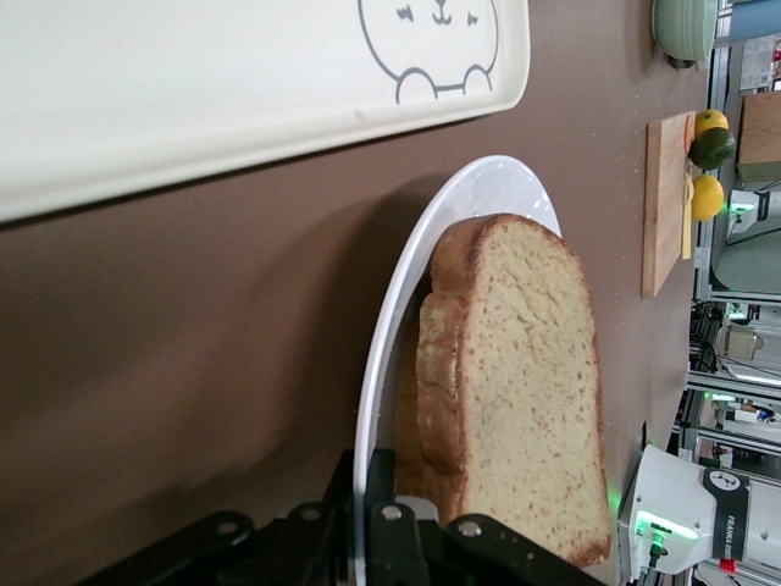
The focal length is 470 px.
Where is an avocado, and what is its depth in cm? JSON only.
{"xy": [714, 145], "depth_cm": 78.1}
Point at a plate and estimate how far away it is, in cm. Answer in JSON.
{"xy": [497, 183], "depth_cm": 20.1}
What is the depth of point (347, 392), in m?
0.18
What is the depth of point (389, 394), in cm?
16.6
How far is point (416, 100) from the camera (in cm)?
19.9
